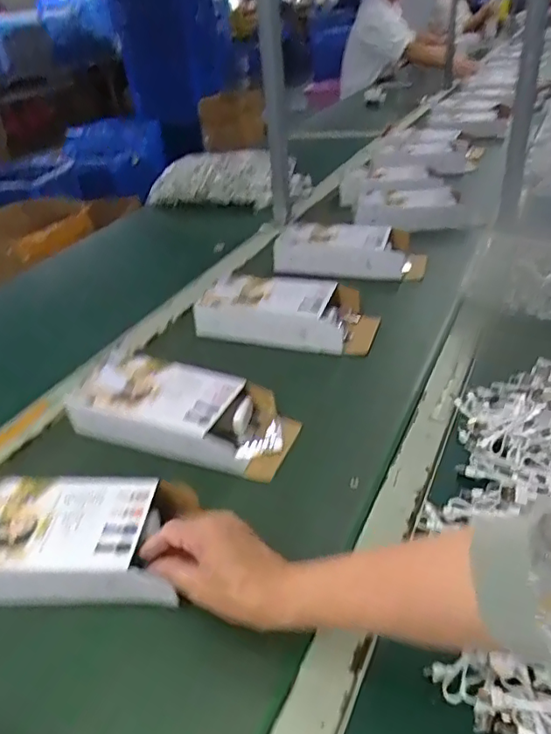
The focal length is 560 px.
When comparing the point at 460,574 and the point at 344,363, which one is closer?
the point at 460,574

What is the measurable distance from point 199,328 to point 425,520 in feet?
1.40

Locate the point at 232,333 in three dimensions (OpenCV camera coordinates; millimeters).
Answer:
(-61, -47, 782)

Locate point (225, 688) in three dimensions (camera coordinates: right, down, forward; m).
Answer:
(-0.057, 0.364, 0.631)

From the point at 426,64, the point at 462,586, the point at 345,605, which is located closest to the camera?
the point at 462,586

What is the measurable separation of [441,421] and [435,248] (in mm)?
441

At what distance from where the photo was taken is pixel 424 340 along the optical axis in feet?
2.93

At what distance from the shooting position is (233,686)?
2.071 feet

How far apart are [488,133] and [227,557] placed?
1509 mm

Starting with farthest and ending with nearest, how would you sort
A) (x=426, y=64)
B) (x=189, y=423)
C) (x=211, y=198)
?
(x=426, y=64) → (x=211, y=198) → (x=189, y=423)

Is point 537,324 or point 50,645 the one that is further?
point 537,324

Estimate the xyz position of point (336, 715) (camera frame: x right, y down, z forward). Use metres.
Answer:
(0.042, 0.242, 0.386)

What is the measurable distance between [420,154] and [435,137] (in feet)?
0.29

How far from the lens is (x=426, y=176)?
3.917ft

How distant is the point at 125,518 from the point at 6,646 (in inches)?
9.48

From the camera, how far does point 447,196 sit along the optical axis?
1027 millimetres

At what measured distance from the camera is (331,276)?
3.181 ft

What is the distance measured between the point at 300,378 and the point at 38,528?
1.318 ft

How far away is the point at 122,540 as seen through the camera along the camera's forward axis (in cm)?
46.0

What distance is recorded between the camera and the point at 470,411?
1.996ft

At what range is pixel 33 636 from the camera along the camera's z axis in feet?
1.96

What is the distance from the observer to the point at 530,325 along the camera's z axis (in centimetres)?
75.3

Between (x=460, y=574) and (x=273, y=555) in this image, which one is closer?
(x=460, y=574)
